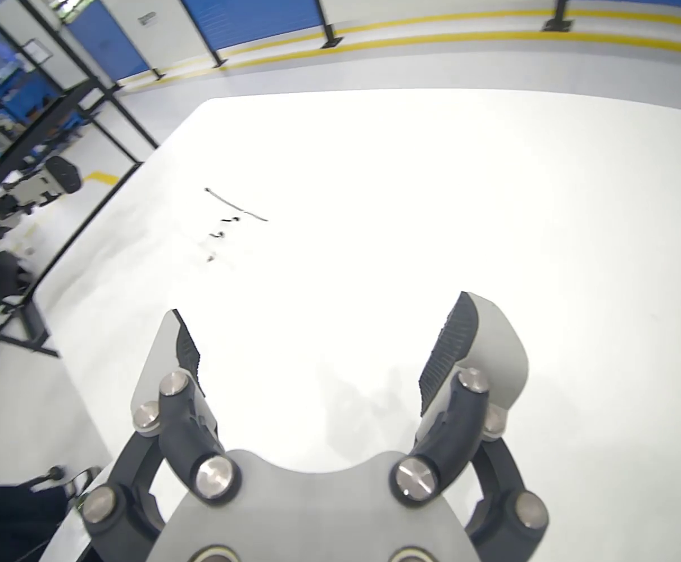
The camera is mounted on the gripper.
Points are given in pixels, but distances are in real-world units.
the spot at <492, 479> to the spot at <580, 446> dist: 0.14m
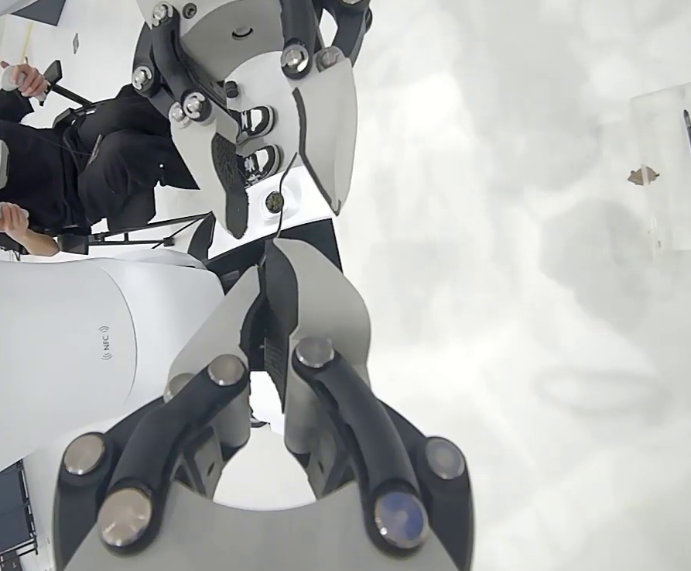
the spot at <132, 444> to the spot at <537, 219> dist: 0.29m
